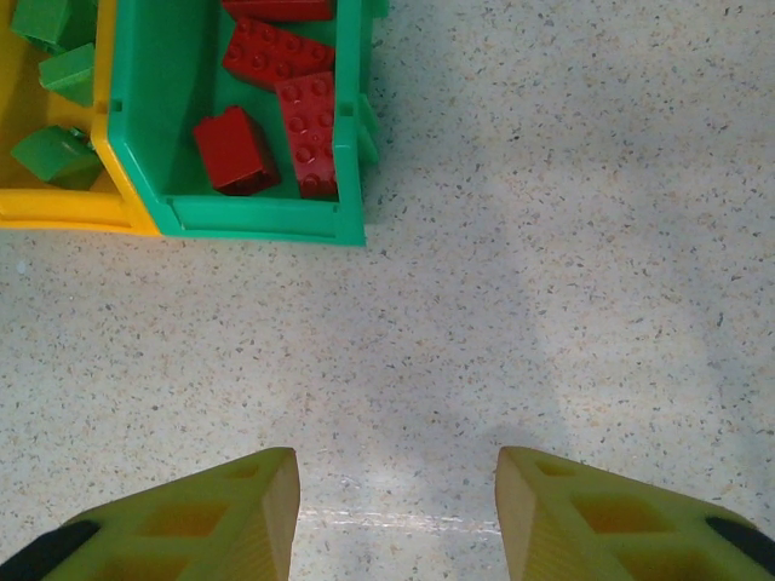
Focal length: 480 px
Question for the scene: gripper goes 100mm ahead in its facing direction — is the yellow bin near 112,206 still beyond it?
yes
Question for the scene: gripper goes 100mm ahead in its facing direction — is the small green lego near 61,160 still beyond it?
yes
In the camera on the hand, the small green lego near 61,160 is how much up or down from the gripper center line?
20mm up
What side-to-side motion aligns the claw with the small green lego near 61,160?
201mm to the left
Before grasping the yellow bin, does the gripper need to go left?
yes
